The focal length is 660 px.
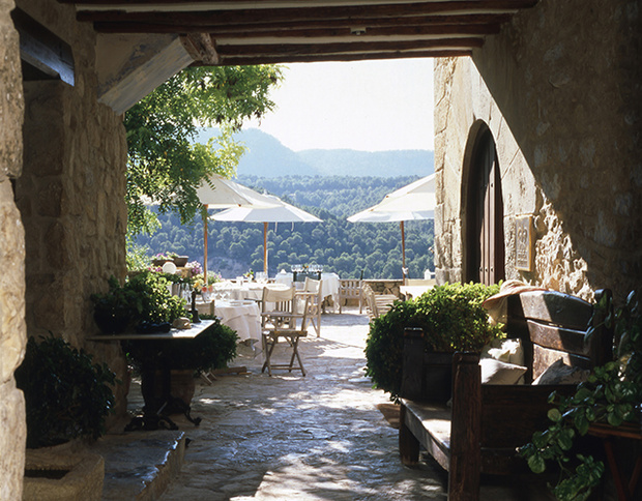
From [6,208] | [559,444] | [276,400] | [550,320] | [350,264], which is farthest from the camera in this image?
[350,264]

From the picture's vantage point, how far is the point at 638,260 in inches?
116

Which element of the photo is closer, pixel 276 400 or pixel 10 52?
pixel 10 52

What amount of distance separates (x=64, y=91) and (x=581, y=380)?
127 inches

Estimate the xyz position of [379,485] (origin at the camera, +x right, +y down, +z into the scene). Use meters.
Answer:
(0.33, 1.35, 3.76)

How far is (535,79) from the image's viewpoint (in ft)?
14.1

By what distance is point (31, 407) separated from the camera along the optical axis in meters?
3.18

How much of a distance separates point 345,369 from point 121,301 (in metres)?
3.91

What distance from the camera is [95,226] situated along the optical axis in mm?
4469

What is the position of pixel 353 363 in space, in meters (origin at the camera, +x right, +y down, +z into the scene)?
(0.40, 1.39, 8.09)

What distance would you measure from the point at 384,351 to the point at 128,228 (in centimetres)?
438

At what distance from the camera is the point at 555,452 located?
2.27m

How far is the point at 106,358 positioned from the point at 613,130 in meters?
3.57

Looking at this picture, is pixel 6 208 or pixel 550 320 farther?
pixel 550 320

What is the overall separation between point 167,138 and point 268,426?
3.73 m

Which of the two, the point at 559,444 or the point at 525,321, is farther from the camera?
the point at 525,321

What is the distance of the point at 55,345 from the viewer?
3.45 meters

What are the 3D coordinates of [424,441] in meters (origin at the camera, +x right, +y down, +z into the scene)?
(0.55, 1.02, 3.53)

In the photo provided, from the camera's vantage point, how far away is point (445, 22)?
4.70 metres

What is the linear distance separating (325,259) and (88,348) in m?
17.0

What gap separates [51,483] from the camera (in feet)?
7.84

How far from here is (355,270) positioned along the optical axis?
64.6 ft

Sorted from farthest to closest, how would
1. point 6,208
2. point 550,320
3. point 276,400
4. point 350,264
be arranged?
point 350,264 > point 276,400 > point 550,320 > point 6,208
